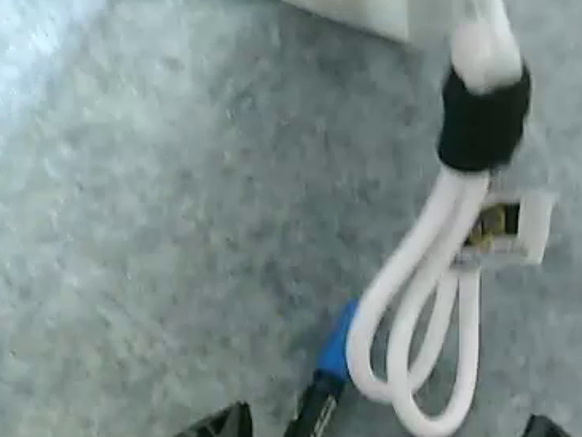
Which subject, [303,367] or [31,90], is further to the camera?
[31,90]

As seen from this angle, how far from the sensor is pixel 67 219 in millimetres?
233

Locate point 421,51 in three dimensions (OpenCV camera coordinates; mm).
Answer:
(50, -63, 279)

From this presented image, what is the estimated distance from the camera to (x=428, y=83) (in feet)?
0.893

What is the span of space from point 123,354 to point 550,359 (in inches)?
5.13

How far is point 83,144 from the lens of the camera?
248 millimetres

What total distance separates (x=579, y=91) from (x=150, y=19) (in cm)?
16.4

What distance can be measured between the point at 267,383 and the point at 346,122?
0.101m

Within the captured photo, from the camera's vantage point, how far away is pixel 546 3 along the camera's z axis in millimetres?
299

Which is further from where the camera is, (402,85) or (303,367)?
(402,85)

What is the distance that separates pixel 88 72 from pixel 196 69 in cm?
3.8

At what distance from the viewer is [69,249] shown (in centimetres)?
22.8

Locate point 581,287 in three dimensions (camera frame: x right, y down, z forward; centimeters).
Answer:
(9.5, 2.3, 23.2)

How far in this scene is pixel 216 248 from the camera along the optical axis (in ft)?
0.760

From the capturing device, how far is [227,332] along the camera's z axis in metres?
0.217

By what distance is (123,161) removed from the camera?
24.6 cm

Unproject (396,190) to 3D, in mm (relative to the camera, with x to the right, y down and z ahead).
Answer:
(36, -10, 247)

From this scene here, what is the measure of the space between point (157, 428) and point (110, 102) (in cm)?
11.7

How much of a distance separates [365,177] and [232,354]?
3.09 inches

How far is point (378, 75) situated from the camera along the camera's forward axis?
272 millimetres
